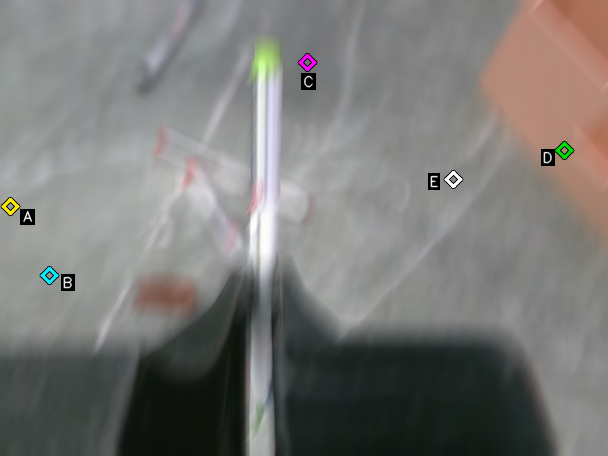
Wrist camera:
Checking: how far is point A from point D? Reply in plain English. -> Best guess: 40.7 cm.
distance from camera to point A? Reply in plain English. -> The camera is 31.2 cm from point A.
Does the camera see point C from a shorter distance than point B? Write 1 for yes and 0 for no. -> 0
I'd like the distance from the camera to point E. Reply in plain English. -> 30.8 cm.
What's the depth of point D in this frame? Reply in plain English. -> 28.1 cm, roughly.
